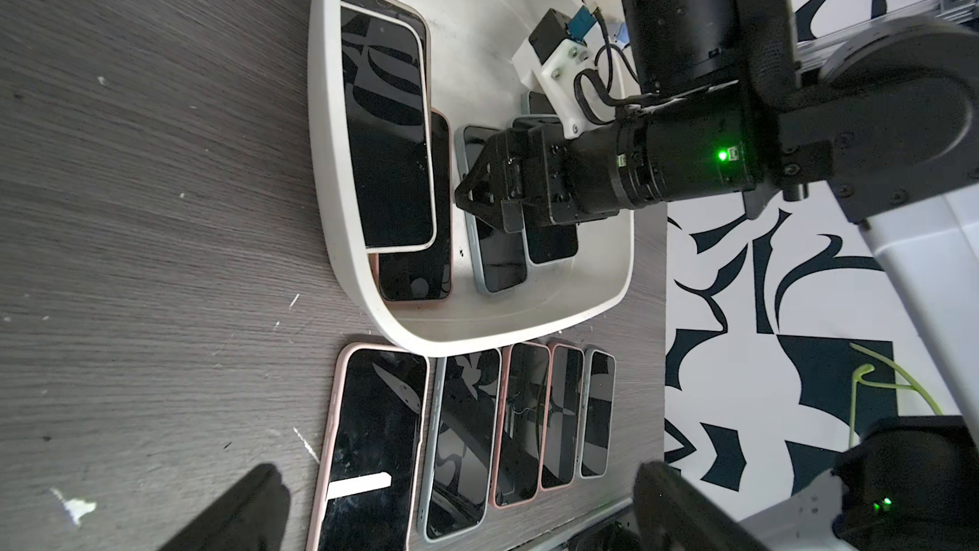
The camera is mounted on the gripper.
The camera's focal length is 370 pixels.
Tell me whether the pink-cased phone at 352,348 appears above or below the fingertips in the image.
Above
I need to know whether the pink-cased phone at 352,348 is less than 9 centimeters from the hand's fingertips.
No
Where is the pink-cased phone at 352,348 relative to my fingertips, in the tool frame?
6.9 centimeters to the left / 7.0 centimeters down / 14.6 centimeters forward
